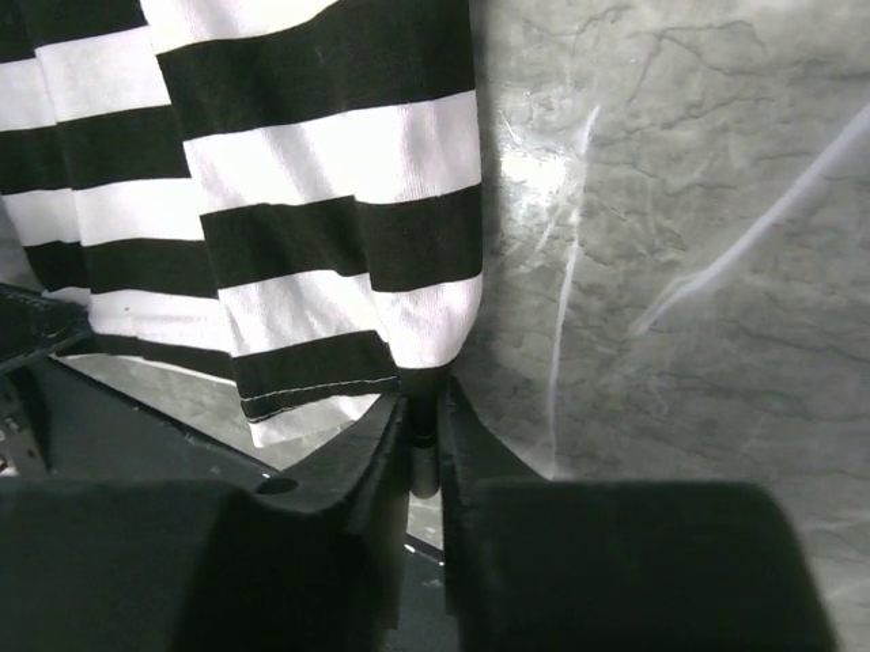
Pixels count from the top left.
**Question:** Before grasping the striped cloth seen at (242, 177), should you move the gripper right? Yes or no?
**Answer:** No

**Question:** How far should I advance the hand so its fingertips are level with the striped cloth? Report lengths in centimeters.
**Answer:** 3.2 cm from the fingertips.

